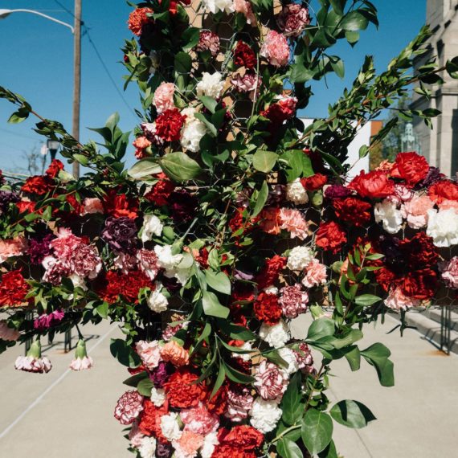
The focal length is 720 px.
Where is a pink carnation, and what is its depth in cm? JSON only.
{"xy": [199, 420], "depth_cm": 122.8}
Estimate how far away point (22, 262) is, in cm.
129.2
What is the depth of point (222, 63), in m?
1.302
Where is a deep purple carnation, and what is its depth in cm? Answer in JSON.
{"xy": [120, 234], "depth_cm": 121.5}
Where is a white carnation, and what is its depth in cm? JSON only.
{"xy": [264, 415], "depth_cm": 124.9}
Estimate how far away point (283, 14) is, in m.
1.298
